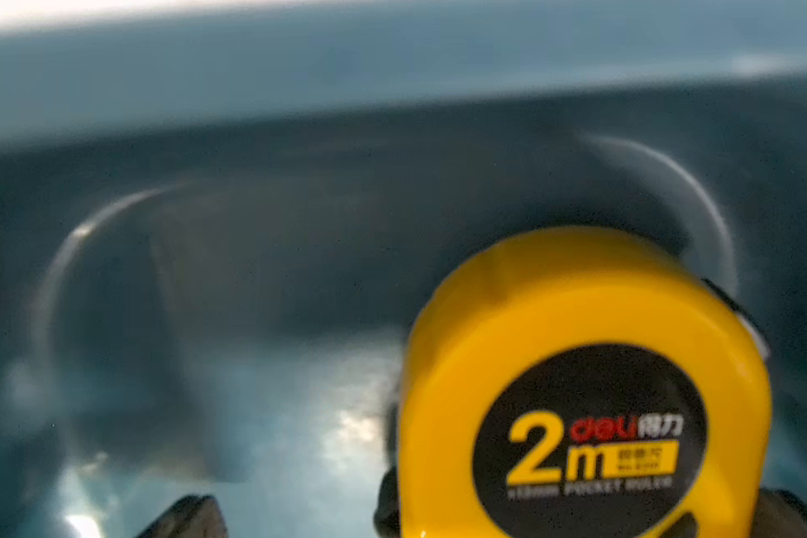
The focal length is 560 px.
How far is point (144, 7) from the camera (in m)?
0.08
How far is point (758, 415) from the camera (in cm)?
8.3
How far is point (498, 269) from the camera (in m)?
0.08
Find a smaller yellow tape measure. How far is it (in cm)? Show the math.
Pixel: (586, 392)
Endpoints: (399, 414), (770, 414)
Apparent size = 770 - 399 = 371 px
True size: about 5.5 cm
Depth = focal length * true size / apparent size = 560 * 5.5 / 371 = 8.3 cm
